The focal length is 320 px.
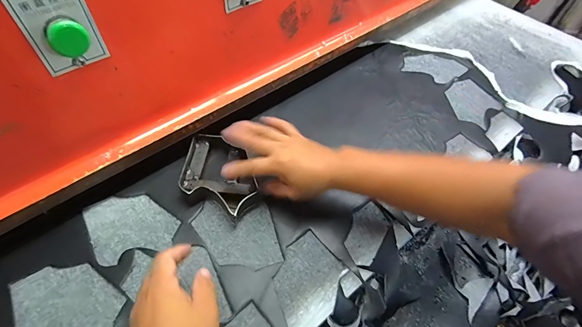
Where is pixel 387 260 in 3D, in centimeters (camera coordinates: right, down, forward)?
(13.0, 13.2, 43.3)

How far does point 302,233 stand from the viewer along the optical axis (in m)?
0.45

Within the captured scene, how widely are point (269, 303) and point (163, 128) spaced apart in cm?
28.2

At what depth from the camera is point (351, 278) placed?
0.41m

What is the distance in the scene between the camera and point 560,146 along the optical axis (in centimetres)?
59.0

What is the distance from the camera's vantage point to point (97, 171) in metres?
0.42

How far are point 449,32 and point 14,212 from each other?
907mm

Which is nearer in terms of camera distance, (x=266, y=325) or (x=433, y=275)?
(x=266, y=325)

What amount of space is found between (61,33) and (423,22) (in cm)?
77.5

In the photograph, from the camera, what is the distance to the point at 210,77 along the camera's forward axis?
47.3cm

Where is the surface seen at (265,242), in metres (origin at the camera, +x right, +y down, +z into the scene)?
(-0.035, 0.108, 0.438)

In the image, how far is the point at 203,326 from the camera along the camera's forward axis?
273 mm

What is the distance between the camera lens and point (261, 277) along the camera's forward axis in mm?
411

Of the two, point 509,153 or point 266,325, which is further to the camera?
point 509,153

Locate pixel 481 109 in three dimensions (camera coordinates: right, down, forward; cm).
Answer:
(36.6, -10.4, 61.6)

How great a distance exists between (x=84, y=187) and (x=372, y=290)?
0.39m

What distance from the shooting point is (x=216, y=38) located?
17.25 inches

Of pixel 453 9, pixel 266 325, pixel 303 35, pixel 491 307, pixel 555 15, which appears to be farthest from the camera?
pixel 555 15

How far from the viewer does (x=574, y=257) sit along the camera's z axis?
24.1cm

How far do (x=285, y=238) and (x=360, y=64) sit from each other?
424mm

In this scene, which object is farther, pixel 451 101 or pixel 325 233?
pixel 451 101

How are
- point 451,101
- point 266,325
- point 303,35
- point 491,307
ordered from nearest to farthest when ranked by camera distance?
point 266,325
point 491,307
point 303,35
point 451,101

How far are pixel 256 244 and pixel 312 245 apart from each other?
0.253 feet
